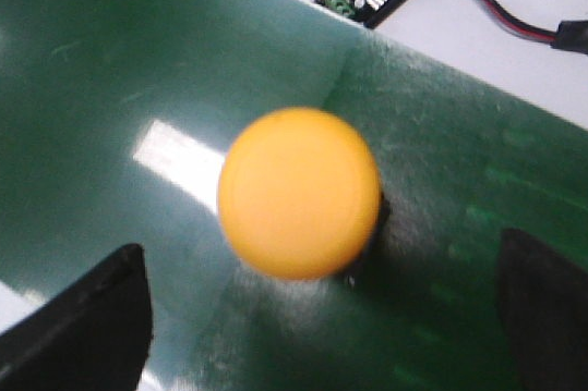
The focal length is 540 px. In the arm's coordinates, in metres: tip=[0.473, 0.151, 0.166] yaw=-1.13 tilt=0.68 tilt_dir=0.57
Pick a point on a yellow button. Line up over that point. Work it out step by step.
Yellow button: at (299, 187)
Where the gripper would land: (329, 279)
Gap right in the picture ≈ -0.005 m
Gap up in the picture ≈ 0.019 m
Picture right, in the arm's axes = (cos(yaw), sin(yaw)) = (cos(-1.13), sin(-1.13)) = (0.427, -0.904)
Picture up, in the arm's axes = (-sin(yaw), cos(yaw)) = (0.904, 0.427)
Move = gap right · picture right + gap up · picture up = -0.005 · (0.427, -0.904) + 0.019 · (0.904, 0.427) = (0.015, 0.013) m
New position = tip + move = (0.473, 0.151) + (0.015, 0.013) = (0.488, 0.164) m
Length of the move = √(0.015² + 0.013²) = 0.01985 m
Lined up before moving (within 0.02 m)? 0.01985 < 0.02, so yes
